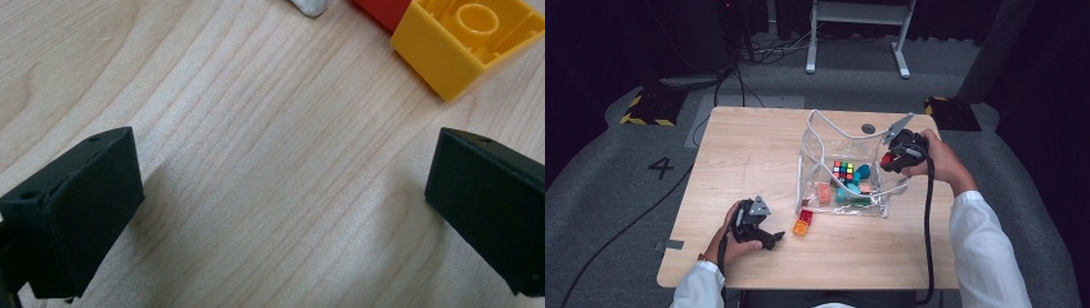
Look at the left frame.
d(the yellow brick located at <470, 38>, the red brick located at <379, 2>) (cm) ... 4
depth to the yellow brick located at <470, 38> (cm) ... 10
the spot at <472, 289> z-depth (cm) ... 9
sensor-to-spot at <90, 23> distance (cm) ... 12
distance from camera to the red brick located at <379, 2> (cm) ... 11
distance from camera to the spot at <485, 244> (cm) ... 7
